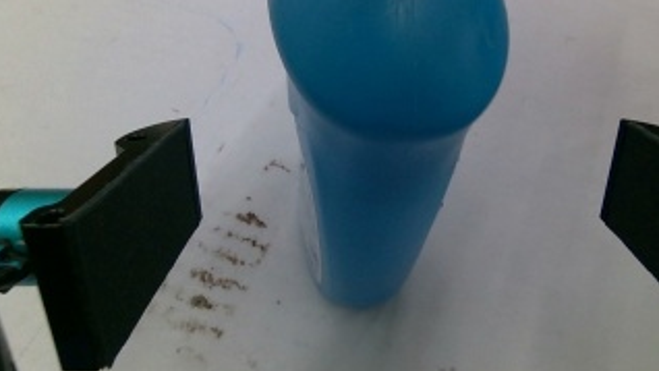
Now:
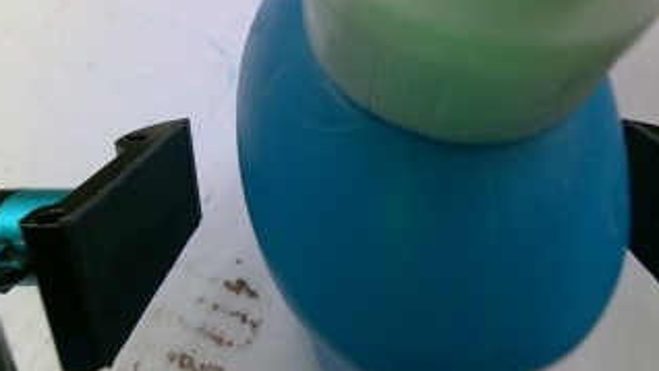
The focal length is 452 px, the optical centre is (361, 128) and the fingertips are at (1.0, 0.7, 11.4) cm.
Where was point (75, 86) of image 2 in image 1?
[100, 58]
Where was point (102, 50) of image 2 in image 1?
[123, 28]
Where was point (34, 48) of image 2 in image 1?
[62, 27]
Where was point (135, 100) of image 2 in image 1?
[154, 69]
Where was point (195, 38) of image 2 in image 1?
[205, 17]
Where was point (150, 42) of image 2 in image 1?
[165, 21]
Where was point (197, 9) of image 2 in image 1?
out of view
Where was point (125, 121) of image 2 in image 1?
[145, 87]
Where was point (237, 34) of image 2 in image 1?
[242, 14]
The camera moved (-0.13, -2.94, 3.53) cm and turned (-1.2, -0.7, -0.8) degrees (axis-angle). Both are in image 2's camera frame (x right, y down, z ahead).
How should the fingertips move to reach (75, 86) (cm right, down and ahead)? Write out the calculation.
Match in image 1: (100, 58)
Lens distortion: small
Without the rotation = (100, 58) rotated by (1.2, 0.7, 0.8) degrees = (107, 45)
Shift in y = 45 − 86 = -41 px
Pixels from centre = 45 − 128 = -83 px
Depth = (focal length × move down − pixels from centre × move ahead) / shift = (452 × (-2.94) − (-83) × 3.53) / (-41) = (-1328.88 − (-292.99)) / (-41) = -1035.89 / (-41) = 25.3 cm
Right of the camera = (x − centre x) × depth / focal length = (75 − 361) × 25.3 / 452 = -16.0 cm
Down from the camera = (y − centre y) × depth / focal length = (86 − 128) × 25.3 / 452 = -2.4 cm
From the fingertips = (right, down, depth) − fingertips = (-16.0, -2.4, 25.3) − (1.0, 0.7, 11.4) = (-17.0, -3.1, 13.9) cm
Is that point where the fingertips would close? no
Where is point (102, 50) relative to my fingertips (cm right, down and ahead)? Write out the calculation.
Match in image 1: (123, 28)
Lens distortion: small
Without the rotation = (123, 28) rotated by (1.2, 0.7, 0.8) degrees = (130, 15)
Shift in y = 15 − 50 = -35 px
Pixels from centre = 15 − 128 = -113 px
Depth = (focal length × move down − pixels from centre × move ahead) / shift = (452 × (-2.94) − (-113) × 3.53) / (-35) = (-1328.88 − (-398.89)) / (-35) = -929.99 / (-35) = 26.6 cm
Right of the camera ≈ -15.4 cm
Down from the camera ≈ -4.6 cm
From the fingertips = (right, down, depth) − fingertips = (-15.4, -4.6, 26.6) − (1.0, 0.7, 11.4) = (-16.4, -5.3, 15.2) cm
Is that point where the fingertips would close? no
